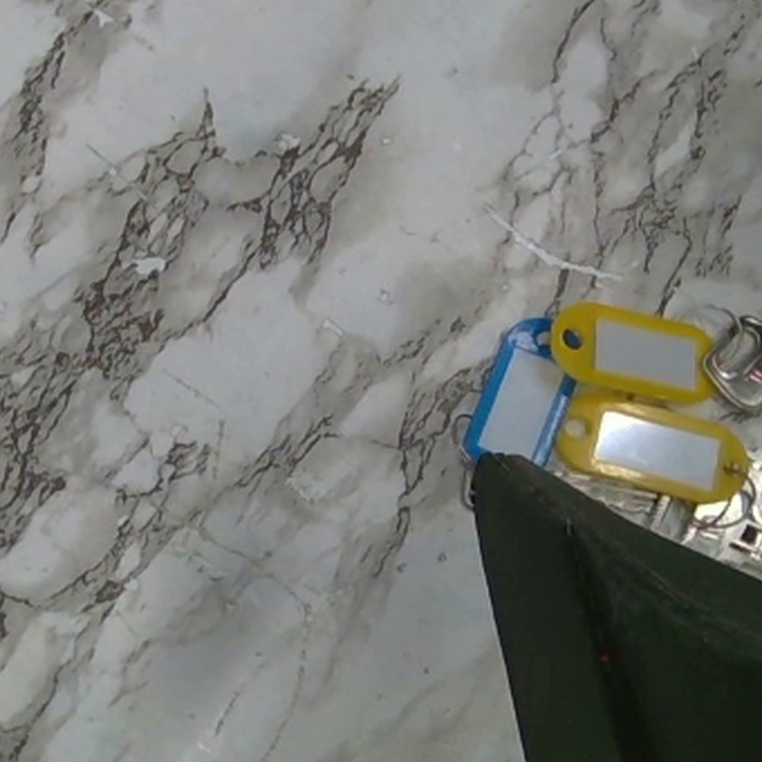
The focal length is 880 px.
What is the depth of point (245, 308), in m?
0.253
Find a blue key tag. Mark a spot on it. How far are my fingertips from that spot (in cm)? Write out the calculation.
Where the fingertips would meet: pixel (230, 475), depth ~ 14.9 cm
Blue key tag: pixel (521, 409), depth ~ 23.5 cm
Forward = object depth - fingertip depth = 23.5 - 14.9 = 8.6 cm
Right of the fingertips ~ 7.4 cm
Down from the fingertips ~ -0.7 cm
Straight-line distance = sqrt(forward**2 + right**2 + down**2) = sqrt(8.6**2 + 7.4**2 + (-0.7)**2) = 11.4 cm
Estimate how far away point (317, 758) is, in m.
0.223
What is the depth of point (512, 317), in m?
0.244
